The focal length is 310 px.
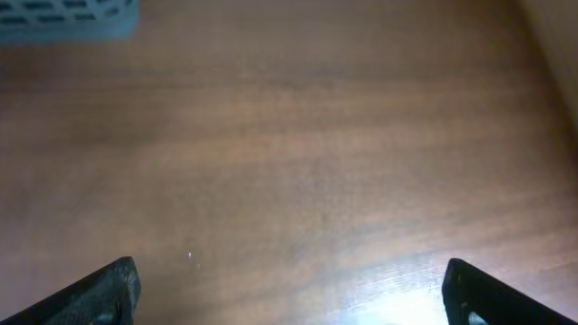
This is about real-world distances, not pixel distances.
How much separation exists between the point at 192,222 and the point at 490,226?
381mm

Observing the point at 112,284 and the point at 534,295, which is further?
the point at 534,295

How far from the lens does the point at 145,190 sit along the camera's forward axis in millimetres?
360

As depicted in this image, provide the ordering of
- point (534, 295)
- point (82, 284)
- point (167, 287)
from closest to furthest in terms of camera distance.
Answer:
1. point (82, 284)
2. point (167, 287)
3. point (534, 295)

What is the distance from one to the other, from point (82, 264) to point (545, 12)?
74.8 centimetres

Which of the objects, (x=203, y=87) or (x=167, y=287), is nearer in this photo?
(x=167, y=287)

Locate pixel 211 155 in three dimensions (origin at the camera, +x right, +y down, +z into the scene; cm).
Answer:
(-9.5, -0.8, 38.2)

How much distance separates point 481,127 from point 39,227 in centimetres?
57.6

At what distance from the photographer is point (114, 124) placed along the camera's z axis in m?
0.377

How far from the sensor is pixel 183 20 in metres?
0.433

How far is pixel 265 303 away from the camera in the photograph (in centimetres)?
34.2

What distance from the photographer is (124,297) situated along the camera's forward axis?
88mm

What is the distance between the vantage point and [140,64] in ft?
1.328

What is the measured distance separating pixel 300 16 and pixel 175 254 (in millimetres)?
372

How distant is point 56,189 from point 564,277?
0.633 meters

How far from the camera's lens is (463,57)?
48.2 centimetres

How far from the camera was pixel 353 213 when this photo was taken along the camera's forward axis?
15.14 inches

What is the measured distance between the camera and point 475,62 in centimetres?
48.2

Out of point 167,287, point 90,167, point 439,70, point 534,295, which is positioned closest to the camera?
point 167,287

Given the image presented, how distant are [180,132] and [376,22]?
33.9 cm

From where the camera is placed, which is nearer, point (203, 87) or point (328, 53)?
point (203, 87)

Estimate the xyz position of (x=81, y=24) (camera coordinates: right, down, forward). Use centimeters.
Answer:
(-24.0, -16.0, 35.5)

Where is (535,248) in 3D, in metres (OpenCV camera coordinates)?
(0.327, 0.114, 0.404)
